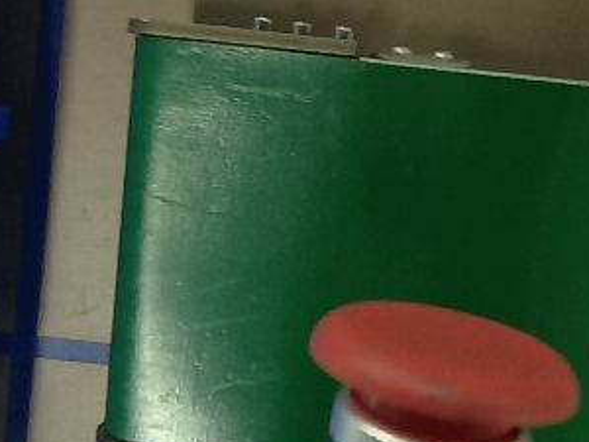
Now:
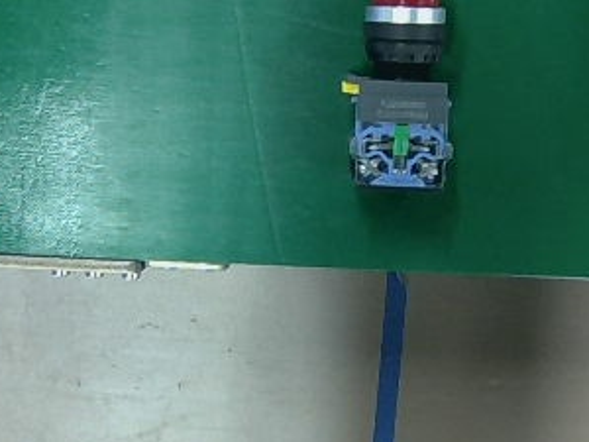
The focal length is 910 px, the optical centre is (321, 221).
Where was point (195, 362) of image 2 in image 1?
out of view
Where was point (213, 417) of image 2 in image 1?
out of view
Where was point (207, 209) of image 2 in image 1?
hidden
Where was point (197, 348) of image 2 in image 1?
out of view
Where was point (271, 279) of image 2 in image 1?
out of view
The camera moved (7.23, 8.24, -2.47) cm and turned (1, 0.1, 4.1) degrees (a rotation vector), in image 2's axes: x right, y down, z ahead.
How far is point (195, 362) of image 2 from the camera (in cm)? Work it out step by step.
In image 1: out of view, so can't triangulate
Estimated depth: about 44.3 cm
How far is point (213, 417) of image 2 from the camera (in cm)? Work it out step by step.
In image 1: out of view, so can't triangulate
Estimated depth: about 44.7 cm
